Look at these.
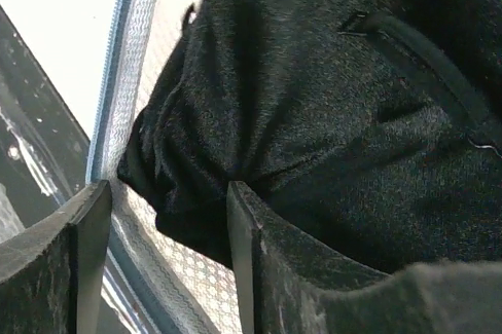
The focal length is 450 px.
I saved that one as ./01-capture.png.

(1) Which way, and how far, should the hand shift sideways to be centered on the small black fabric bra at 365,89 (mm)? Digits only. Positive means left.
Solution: -65
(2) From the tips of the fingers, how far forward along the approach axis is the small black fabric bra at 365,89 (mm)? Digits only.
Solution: 22
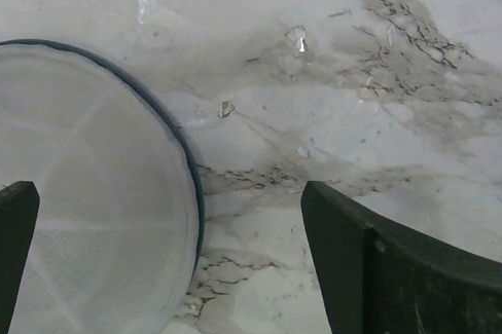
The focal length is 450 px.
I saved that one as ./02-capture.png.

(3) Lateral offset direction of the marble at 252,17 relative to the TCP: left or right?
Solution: right
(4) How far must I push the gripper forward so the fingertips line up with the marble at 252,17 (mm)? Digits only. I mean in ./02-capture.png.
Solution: 85
